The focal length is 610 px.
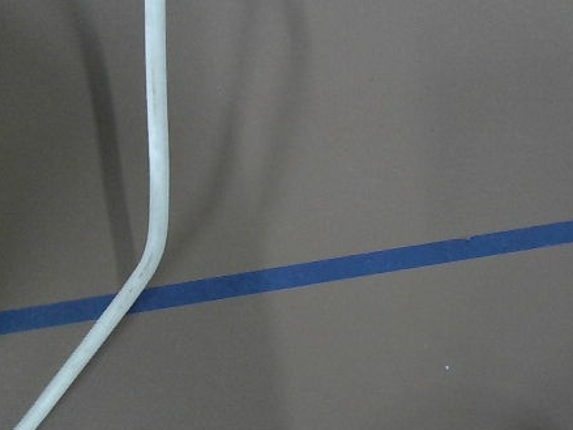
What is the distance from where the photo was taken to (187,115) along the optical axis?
272mm

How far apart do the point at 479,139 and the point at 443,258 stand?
0.056m

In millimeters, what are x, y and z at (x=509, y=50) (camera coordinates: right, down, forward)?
(101, -75, 270)

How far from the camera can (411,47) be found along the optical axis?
10.66 inches

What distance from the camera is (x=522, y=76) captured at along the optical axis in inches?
10.60

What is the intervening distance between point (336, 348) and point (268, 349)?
0.098ft

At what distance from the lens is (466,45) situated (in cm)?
27.0

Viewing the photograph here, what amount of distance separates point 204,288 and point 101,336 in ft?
0.151

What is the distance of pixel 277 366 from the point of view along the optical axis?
267 millimetres

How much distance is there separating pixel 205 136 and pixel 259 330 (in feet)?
0.290

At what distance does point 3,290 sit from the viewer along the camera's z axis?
10.66 inches

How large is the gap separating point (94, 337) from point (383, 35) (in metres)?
0.180

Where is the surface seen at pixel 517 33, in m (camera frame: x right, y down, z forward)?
(0.105, -0.083, 0.270)

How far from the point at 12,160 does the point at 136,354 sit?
100 mm

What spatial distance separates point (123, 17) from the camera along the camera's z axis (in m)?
0.274

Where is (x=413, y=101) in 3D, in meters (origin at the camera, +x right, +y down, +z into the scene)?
(0.057, -0.051, 0.270)

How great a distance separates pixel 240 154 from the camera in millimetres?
271

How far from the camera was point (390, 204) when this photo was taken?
26.8 centimetres
